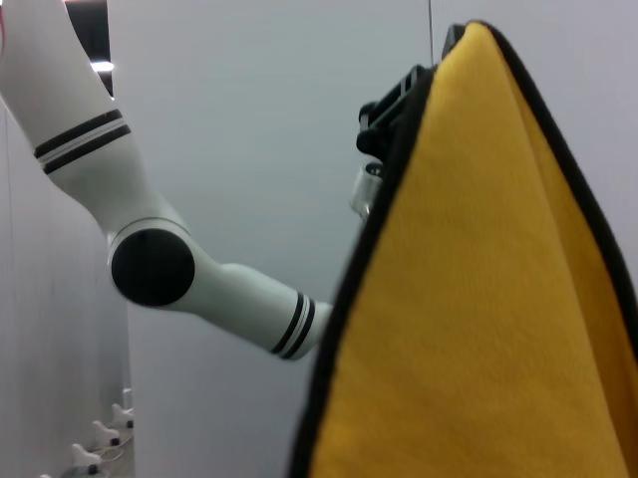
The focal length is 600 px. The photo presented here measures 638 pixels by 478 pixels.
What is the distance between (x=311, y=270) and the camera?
76.9cm

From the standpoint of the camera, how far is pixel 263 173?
770 mm

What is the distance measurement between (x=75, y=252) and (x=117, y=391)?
1042 millimetres

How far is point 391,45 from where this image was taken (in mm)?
768

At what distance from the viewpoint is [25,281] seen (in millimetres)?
2455

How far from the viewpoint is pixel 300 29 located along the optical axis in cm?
76.9

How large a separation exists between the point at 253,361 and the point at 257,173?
0.240m

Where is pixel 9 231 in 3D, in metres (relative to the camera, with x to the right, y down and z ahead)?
(-1.207, -0.036, 2.330)

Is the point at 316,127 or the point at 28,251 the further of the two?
the point at 28,251

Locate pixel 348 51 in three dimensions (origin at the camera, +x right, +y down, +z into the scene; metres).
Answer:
(0.029, -0.241, 0.768)

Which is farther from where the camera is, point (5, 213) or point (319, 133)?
point (5, 213)

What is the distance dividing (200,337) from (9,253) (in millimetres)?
1893

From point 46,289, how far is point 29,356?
293 mm

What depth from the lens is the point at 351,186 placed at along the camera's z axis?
30.25 inches

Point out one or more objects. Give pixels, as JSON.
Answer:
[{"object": "towel", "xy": [478, 300]}]

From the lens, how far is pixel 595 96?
76.5cm

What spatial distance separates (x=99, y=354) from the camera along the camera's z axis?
322.9cm

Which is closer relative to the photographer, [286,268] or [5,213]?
[286,268]
